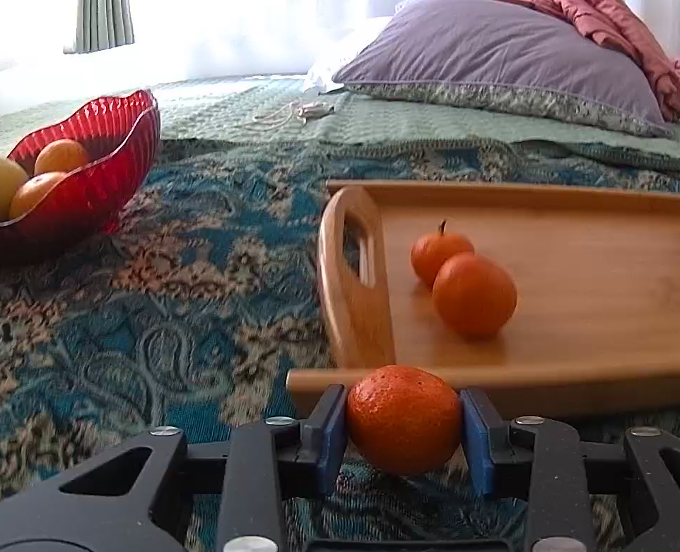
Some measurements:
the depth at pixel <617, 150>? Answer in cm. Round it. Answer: 55 cm
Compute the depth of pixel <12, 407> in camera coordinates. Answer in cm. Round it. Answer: 21 cm
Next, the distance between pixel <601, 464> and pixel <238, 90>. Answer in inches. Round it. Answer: 52 in
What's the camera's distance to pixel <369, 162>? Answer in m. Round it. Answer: 0.55 m
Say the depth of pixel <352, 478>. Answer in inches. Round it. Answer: 7 in
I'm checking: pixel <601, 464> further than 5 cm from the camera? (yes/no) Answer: yes
